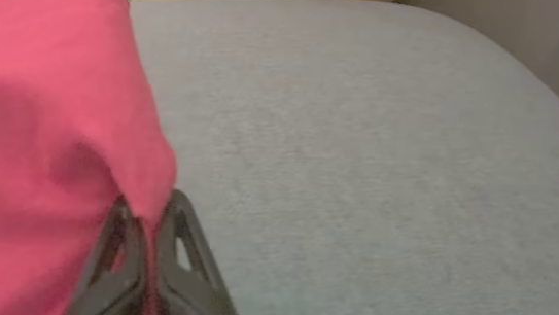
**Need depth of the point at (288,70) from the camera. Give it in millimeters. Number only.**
316

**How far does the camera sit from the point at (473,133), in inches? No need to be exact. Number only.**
12

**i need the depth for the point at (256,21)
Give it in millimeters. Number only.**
358

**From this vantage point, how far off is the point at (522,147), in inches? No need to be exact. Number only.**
13

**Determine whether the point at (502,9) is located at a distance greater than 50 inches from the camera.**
no

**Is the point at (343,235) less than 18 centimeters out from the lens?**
no

